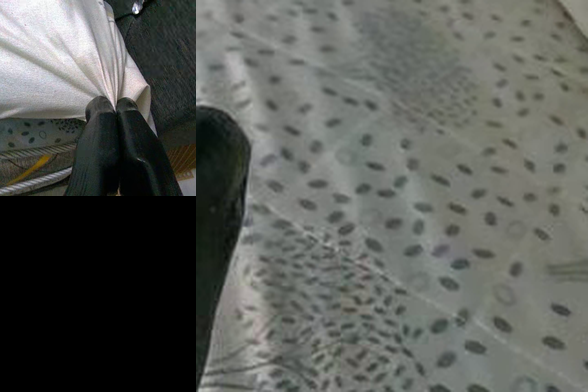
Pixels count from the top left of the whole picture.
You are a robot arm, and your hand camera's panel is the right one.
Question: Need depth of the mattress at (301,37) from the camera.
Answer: about 42.6 centimetres

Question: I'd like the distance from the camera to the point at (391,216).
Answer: about 34.2 centimetres

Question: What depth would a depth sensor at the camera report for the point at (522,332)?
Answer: about 31.0 centimetres

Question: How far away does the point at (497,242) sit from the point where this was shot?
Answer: about 33.9 centimetres

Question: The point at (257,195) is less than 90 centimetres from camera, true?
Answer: yes

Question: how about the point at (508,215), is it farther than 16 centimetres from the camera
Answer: yes

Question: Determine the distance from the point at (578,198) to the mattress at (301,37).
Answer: about 18.2 centimetres

